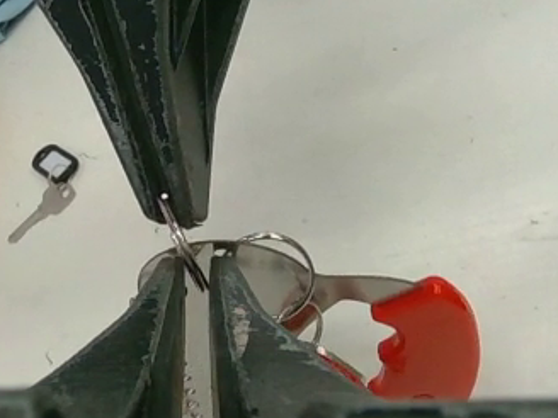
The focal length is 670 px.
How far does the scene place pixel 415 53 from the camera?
347mm

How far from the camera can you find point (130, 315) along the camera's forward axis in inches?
4.15

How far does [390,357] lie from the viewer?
18.1cm

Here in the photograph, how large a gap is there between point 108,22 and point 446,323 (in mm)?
108

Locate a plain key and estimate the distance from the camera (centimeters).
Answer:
(39,213), 40.5 centimeters

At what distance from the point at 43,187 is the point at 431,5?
0.259 m

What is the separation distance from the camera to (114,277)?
0.351m

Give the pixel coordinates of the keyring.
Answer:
[273,262]

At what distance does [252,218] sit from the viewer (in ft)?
1.093

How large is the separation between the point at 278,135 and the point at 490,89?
4.23 inches

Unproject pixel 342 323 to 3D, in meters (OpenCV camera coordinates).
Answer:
(0.026, 0.048, 0.284)

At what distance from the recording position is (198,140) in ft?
0.483

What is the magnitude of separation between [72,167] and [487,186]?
250 millimetres

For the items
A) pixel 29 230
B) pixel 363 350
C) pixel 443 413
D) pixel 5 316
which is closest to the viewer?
pixel 443 413

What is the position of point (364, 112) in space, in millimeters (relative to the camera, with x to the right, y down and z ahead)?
(43, -49, 340)

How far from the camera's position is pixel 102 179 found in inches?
15.67

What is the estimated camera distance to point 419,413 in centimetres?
3.5

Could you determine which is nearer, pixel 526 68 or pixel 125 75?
pixel 125 75
